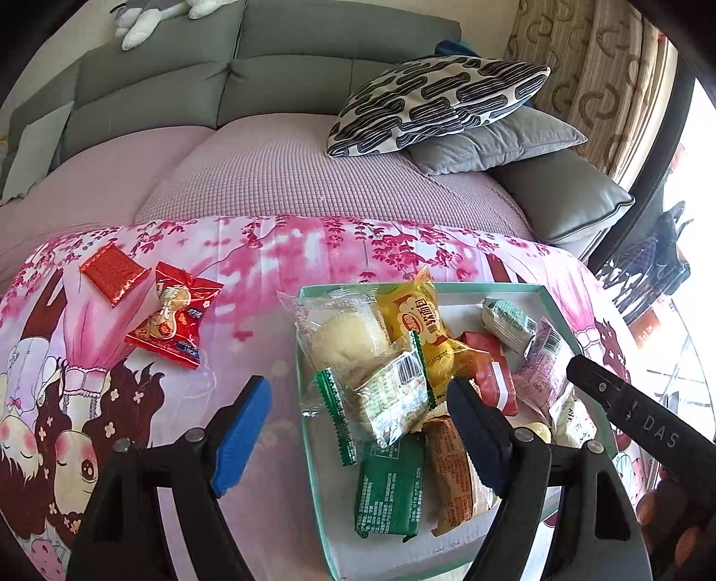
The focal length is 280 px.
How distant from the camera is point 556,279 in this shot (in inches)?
13.66

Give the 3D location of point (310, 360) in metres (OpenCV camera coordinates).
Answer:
(-0.030, 0.035, 0.175)

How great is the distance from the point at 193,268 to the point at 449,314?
0.888 feet

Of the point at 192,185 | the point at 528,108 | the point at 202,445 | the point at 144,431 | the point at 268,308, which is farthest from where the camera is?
the point at 528,108

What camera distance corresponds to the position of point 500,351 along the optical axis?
0.218 m

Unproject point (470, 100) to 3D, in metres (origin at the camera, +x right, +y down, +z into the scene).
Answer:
(0.182, -0.332, 0.319)

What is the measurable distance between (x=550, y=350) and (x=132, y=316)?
1.343ft

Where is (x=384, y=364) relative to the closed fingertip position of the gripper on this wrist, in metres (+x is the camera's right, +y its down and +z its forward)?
(0.016, -0.002, 0.024)

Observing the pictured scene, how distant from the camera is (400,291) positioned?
0.715ft

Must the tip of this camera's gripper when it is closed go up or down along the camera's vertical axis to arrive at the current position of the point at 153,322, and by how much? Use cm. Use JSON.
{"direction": "up", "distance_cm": 2.3}

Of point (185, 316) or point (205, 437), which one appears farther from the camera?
point (185, 316)

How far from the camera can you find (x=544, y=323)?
0.248 metres

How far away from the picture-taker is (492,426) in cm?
7.6

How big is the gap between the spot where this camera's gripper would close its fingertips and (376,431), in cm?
3.9

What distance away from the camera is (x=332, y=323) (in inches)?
7.04

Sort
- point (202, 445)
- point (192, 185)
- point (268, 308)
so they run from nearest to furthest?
point (202, 445), point (268, 308), point (192, 185)

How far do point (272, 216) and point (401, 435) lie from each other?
29.2 cm

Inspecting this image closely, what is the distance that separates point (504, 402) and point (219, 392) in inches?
8.88

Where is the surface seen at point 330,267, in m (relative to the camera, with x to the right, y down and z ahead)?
(-0.028, -0.041, 0.279)

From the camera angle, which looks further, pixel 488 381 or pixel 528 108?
pixel 528 108

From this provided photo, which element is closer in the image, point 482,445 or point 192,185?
point 482,445

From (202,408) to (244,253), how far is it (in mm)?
166

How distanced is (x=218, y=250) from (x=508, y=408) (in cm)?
32.3

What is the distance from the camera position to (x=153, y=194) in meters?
0.358

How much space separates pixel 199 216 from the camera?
13.01 inches

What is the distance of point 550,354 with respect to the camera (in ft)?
0.696

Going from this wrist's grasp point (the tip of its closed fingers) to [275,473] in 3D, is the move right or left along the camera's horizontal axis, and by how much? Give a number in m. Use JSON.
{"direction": "left", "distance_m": 0.056}
